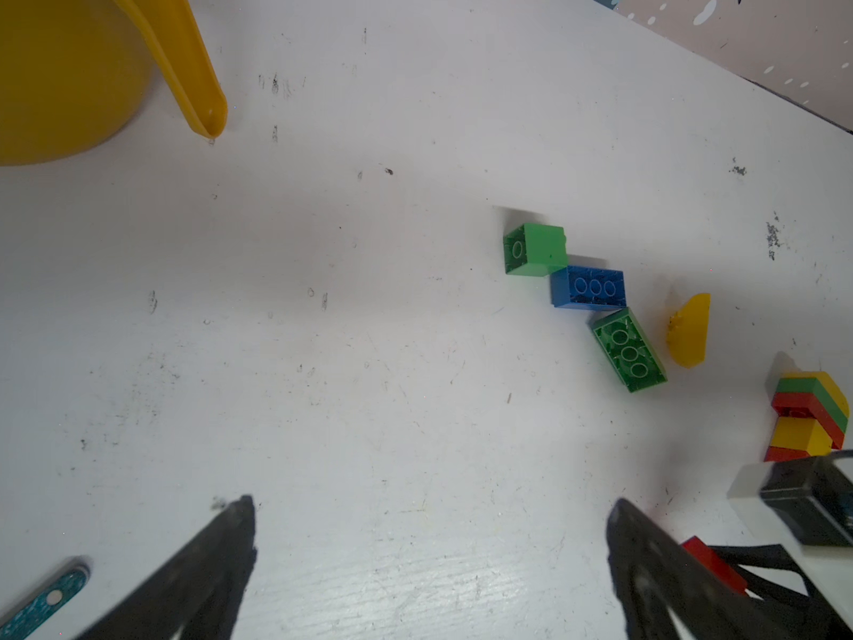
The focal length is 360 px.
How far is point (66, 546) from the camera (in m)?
0.183
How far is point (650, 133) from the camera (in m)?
0.404
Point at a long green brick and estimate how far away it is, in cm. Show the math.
Pixel: (624, 343)
Endpoints: (608, 315), (649, 386)
Size in pixels = sqrt((649 - 608)**2 + (386 - 315)**2) = 82 px
Actual size ~ 6.9 cm
Distance = focal length * actual size / size in pixels = 360 * 6.9 / 82 = 30.3 cm
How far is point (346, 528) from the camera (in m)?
0.230
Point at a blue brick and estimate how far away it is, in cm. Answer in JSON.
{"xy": [585, 287], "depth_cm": 30.5}
